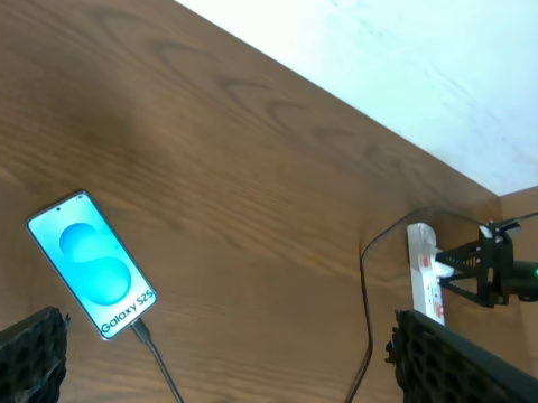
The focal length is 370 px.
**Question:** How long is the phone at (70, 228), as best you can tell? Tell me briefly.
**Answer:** Estimated 14.6 centimetres.

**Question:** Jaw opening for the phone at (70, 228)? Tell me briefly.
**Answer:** 6.8 centimetres

